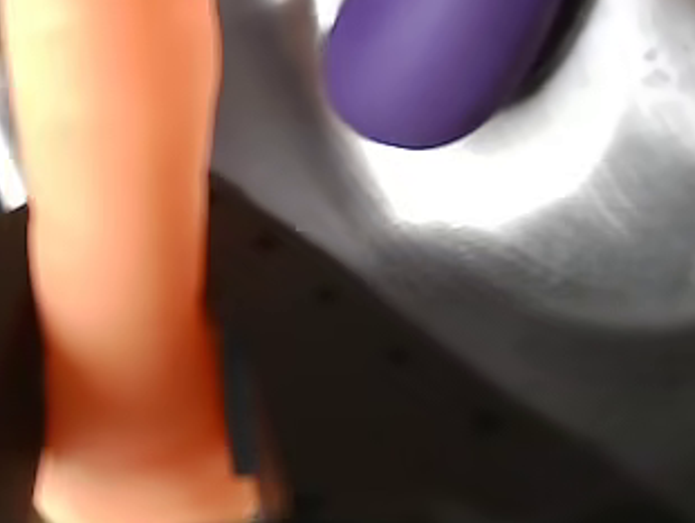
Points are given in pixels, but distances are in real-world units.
- How far is it from the spot at [456, 196] over to the spot at [301, 61]?
- 5.4 centimetres
- How far is it from the spot at [671, 102] over to the spot at [377, 95]?
- 6.5 centimetres
- How far is it from the spot at [631, 180] over to the spot at [256, 34]?
- 10.4 centimetres
